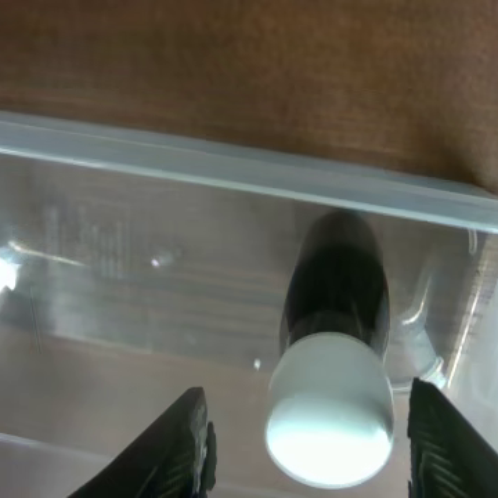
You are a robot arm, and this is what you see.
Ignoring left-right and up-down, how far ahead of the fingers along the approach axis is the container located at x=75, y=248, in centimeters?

13.1

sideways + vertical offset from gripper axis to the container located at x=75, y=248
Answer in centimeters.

left 10.9, then down 2.3

